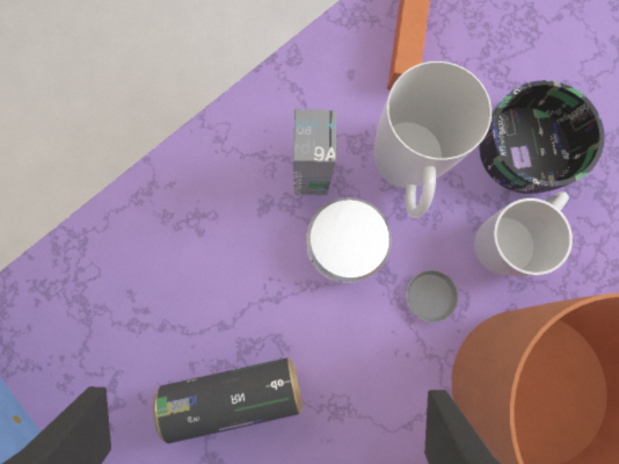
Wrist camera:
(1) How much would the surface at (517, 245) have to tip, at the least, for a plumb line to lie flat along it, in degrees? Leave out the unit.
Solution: 90
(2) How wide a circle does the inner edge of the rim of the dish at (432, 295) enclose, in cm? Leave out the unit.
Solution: 5
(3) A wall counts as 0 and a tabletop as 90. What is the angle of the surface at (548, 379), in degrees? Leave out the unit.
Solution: 90
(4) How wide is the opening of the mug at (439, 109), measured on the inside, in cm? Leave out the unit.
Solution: 9
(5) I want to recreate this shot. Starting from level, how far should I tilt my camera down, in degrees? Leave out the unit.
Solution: 80
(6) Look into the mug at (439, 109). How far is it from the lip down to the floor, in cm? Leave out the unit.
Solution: 11
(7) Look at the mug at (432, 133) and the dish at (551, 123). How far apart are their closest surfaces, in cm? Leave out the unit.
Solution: 3
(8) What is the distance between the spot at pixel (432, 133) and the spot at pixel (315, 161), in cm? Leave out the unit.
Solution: 18
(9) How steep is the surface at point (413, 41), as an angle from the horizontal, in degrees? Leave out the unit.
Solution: 0
